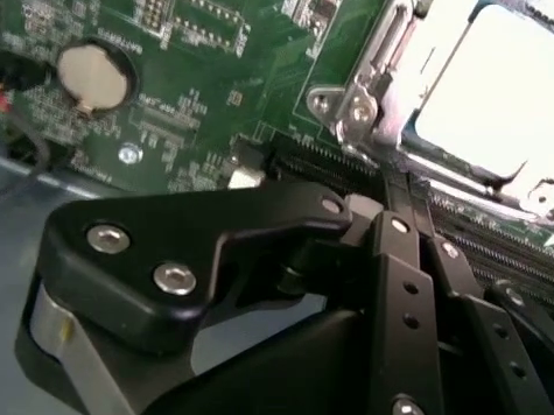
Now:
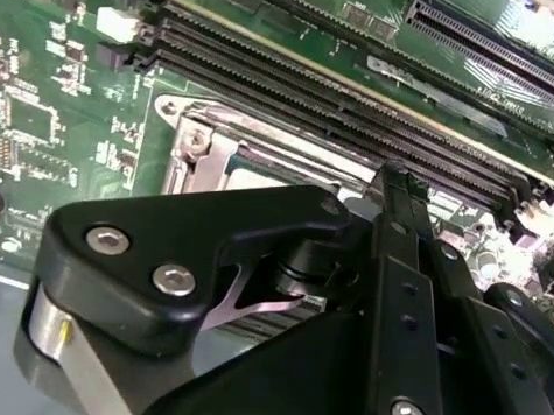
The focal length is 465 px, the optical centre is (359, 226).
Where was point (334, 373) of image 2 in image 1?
on the gripper
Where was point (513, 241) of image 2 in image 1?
out of view
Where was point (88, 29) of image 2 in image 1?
out of view
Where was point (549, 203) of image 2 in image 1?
out of view
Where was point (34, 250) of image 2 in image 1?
[157, 162]
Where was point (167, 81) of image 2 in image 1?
out of view
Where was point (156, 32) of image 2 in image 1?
out of view
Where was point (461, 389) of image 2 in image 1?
on the gripper
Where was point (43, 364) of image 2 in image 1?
on the gripper
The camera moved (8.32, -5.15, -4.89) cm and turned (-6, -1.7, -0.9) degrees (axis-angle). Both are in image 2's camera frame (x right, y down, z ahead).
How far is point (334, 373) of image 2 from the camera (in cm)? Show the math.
Same point in image 1: it moves with the camera, so can't triangulate
Depth ≈ 7.4 cm
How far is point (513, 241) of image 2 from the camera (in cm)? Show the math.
Same point in image 1: out of view, so can't triangulate
Depth ≈ 16.9 cm
